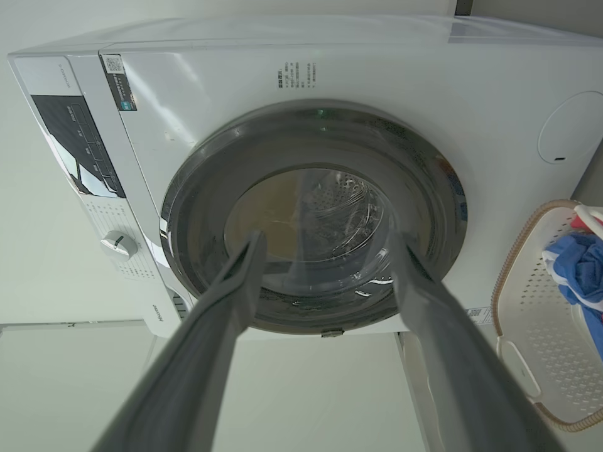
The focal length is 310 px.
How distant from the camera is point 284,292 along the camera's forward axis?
64.1 cm

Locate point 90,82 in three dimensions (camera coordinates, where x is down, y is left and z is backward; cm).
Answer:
(-17.4, 25.6, -38.3)

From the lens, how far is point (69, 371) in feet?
4.689

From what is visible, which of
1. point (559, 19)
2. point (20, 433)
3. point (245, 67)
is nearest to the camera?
point (245, 67)

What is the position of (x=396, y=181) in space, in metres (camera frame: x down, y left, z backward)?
(-0.065, -0.137, -0.437)

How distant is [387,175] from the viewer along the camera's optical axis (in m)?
0.434

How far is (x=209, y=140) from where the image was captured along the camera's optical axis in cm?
38.2

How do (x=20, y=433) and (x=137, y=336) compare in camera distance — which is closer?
(x=20, y=433)

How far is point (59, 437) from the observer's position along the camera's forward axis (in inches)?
47.52

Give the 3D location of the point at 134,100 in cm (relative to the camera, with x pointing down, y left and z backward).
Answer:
(-15.7, 20.7, -39.3)

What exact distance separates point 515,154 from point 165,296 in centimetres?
67.1

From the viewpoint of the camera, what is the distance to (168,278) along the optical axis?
0.597 meters

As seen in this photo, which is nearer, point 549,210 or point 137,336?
point 549,210

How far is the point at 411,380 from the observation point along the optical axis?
132.2 centimetres

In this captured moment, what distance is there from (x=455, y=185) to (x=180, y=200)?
385 mm

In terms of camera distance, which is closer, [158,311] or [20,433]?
[158,311]

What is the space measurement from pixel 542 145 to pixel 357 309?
0.428 metres

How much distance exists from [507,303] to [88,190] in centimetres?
74.5

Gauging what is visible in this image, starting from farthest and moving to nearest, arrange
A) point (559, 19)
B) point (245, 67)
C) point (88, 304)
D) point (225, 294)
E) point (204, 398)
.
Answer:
1. point (88, 304)
2. point (559, 19)
3. point (245, 67)
4. point (225, 294)
5. point (204, 398)

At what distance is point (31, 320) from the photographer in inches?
63.91

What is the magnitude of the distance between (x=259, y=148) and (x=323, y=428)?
47.61 inches

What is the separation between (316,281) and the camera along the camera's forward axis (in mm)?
654

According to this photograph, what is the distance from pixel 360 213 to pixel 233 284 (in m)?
0.493
